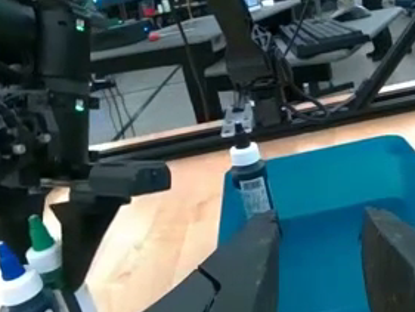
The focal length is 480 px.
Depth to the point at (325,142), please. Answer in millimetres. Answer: 675 millimetres, roughly.
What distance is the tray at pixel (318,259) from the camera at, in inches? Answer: The camera is 16.6 inches from the tray at pixel (318,259).
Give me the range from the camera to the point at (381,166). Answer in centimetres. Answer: About 46.2 centimetres from the camera.
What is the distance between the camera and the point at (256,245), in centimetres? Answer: Depth: 8.4 centimetres.
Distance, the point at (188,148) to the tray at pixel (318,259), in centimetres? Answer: About 38.3 centimetres, straight-line.
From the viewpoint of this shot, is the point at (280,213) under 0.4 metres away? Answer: nope
